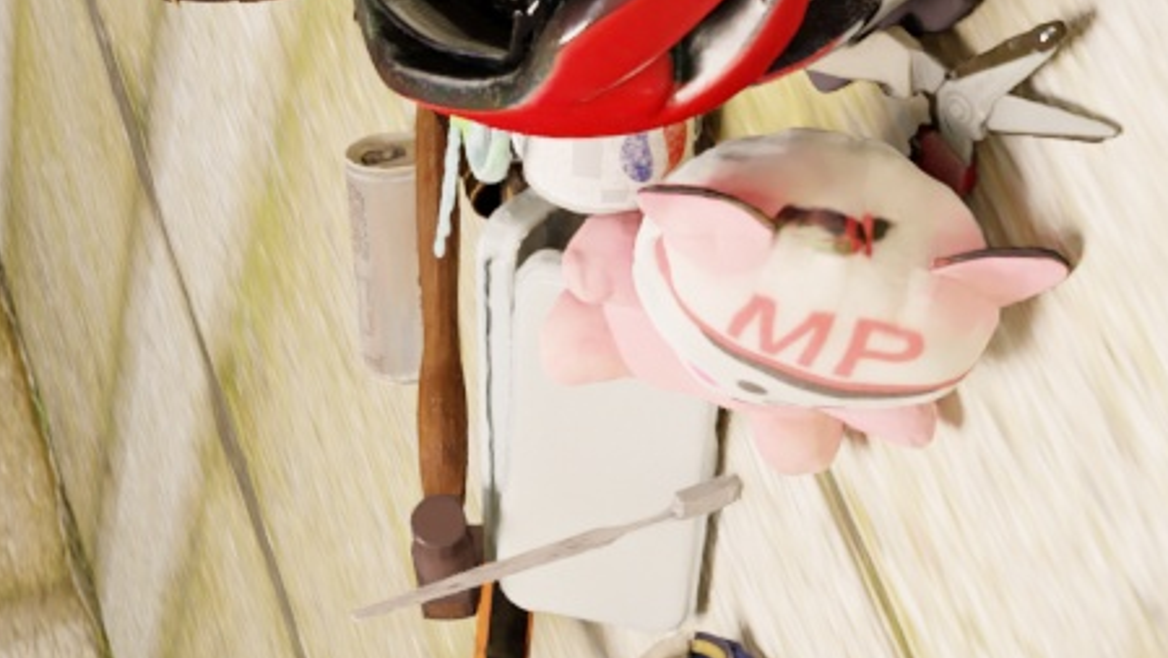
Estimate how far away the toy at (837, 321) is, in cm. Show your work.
Edge pixels: (587, 221), (965, 378)
Real size ≈ 14.1 cm
Size in pixels = √((965 − 587)² + (378 − 221)²) = 409 px
Focal length ≈ 2390 px
Distance = focal length × real size ÷ size in pixels = 2390 × 14.1 ÷ 409 = 82.4 cm
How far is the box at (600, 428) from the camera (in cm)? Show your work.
Edge pixels: (577, 220), (588, 623)
Real size ≈ 17.7 cm
Size in pixels = √((588 − 577)² + (623 − 220)²) = 403 px
Distance = focal length × real size ÷ size in pixels = 2390 × 17.7 ÷ 403 = 105.0 cm
